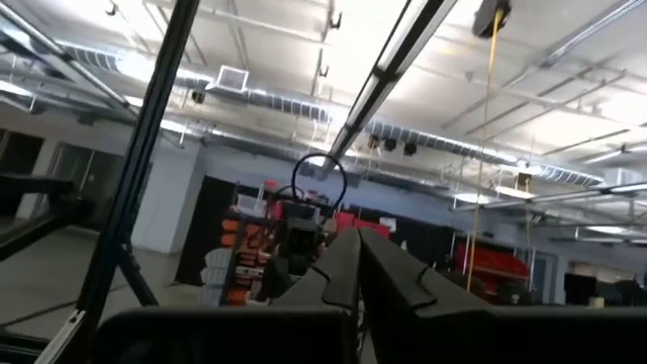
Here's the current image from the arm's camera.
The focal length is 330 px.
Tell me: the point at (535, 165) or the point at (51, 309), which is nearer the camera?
the point at (51, 309)
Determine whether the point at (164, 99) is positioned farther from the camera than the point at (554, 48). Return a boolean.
false
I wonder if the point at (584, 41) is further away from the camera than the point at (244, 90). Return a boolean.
false
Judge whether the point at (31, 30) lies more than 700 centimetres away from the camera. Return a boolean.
false
